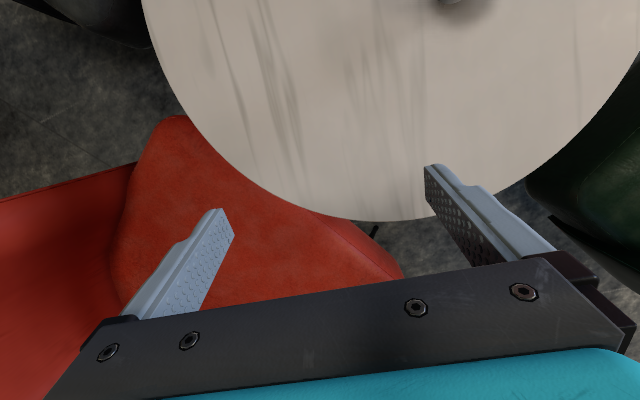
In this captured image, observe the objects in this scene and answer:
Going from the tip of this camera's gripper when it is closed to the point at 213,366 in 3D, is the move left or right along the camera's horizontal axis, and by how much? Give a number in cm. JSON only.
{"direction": "left", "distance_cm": 2.3}

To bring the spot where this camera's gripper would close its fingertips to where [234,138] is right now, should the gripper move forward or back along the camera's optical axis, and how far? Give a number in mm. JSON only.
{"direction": "forward", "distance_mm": 218}

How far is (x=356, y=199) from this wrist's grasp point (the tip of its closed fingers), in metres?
0.231

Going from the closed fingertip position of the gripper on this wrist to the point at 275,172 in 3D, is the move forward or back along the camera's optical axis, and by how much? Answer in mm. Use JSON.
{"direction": "forward", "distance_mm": 225}

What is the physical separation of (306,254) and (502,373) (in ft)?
1.745

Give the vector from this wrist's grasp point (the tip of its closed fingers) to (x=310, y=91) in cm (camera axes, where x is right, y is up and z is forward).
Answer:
(-1.3, 14.0, 19.6)

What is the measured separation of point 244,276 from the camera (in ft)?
1.908

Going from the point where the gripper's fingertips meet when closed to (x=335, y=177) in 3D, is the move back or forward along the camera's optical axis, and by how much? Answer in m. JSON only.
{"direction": "forward", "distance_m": 0.220}

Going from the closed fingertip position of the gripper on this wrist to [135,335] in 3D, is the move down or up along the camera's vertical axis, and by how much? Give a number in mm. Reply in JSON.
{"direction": "down", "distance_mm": 31}

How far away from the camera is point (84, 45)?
88.6cm

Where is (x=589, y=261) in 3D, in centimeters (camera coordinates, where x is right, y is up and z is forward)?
(92.0, -21.0, 93.5)

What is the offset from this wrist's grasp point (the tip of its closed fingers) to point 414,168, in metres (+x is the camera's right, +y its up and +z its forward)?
(0.124, 0.043, 0.210)

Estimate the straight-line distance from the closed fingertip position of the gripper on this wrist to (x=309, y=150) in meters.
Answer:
0.225

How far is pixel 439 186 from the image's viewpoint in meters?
0.122

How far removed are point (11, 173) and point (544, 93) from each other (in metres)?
1.569

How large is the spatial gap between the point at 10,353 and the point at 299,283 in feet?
1.564

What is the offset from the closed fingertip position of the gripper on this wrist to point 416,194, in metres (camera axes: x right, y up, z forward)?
(0.129, 0.009, 0.218)

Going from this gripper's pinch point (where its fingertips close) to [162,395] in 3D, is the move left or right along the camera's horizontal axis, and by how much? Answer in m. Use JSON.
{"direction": "left", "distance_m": 0.032}

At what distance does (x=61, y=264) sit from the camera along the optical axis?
1.607 ft

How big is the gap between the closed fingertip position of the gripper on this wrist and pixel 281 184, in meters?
0.236
